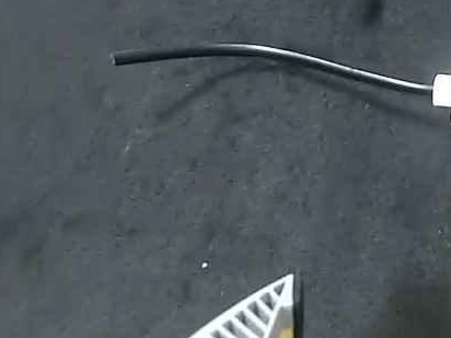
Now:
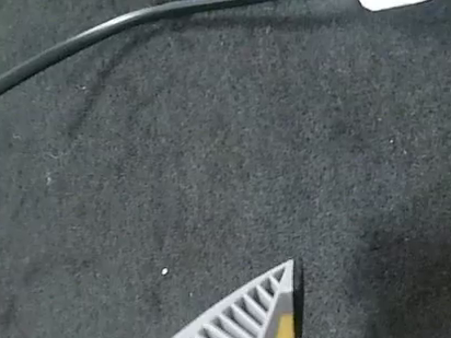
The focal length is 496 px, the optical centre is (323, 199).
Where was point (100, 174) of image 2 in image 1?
[174, 161]
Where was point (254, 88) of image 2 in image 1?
[339, 146]
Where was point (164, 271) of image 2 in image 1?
[204, 265]
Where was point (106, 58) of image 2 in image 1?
[217, 69]
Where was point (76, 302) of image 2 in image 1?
[108, 262]
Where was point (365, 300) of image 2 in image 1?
out of view
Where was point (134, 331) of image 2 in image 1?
[155, 307]
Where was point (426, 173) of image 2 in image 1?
out of view
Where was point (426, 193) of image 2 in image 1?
out of view
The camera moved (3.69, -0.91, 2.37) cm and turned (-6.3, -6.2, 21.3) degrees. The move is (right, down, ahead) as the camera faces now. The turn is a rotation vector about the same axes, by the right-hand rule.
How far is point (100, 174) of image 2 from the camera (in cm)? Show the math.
In image 1: (174, 161)
Lens distortion: small
Without the rotation = (174, 161) rotated by (6.3, 6.2, -21.3) degrees = (215, 155)
Parallax in x = 215 − 100 = 115 px
Pixels from centre = 215 − 323 = -108 px
Depth = (focal length × move right − pixels from centre × move ahead) / parallax = (496 × 3.69 − (-108) × 2.37) / 115 = (1830.24 − (-255.96)) / 115 = 2086.2 / 115 = 18.1 cm
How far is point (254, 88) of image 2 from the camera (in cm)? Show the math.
In image 1: (339, 146)
Lens distortion: small
Without the rotation = (339, 146) rotated by (6.3, 6.2, -21.3) degrees = (362, 78)
Parallax in x = 362 − 254 = 108 px
Pixels from centre = 362 − 323 = 39 px
Depth = (focal length × move right − pixels from centre × move ahead) / parallax = (496 × 3.69 − 39 × 2.37) / 108 = (1830.24 − 92.43) / 108 = 1737.81 / 108 = 16.1 cm
